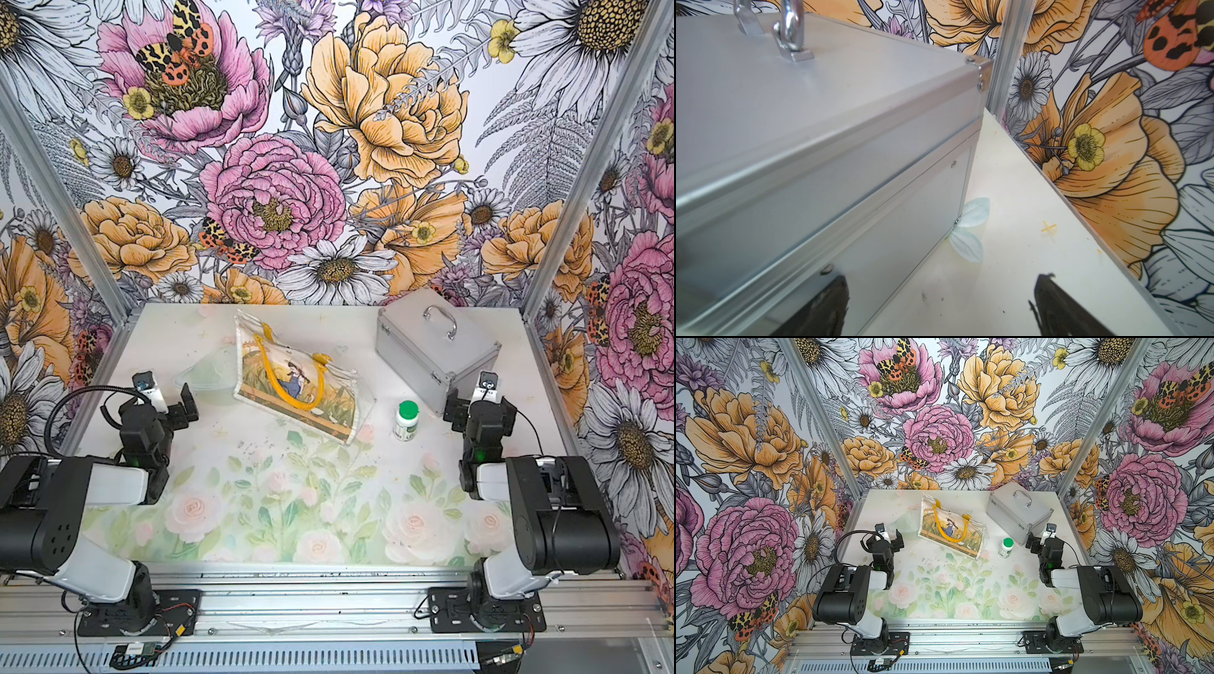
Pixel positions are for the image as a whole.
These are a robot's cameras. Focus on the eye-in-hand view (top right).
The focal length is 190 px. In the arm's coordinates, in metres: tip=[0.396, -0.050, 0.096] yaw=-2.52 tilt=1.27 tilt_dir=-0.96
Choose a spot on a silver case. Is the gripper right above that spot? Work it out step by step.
Silver case: at (822, 130)
Where the gripper would land: (937, 323)
Gap right in the image ~ -0.044 m
Gap up in the image ~ 0.022 m
Image right, in the arm's axes = (cos(yaw), sin(yaw)) = (cos(-2.52), sin(-2.52)) = (-0.813, -0.582)
Image up, in the arm's axes = (-sin(yaw), cos(yaw)) = (0.582, -0.813)
Move = gap right * image right + gap up * image up = -0.044 * (-0.813, -0.582) + 0.022 * (0.582, -0.813) = (0.049, 0.008) m
Target = tip + move = (0.396, -0.050) + (0.049, 0.008) = (0.445, -0.042) m
Distance to move = sqrt(0.049**2 + 0.008**2) = 0.050 m
Lined up (within 0.02 m)? 0.050 >= 0.02, so no
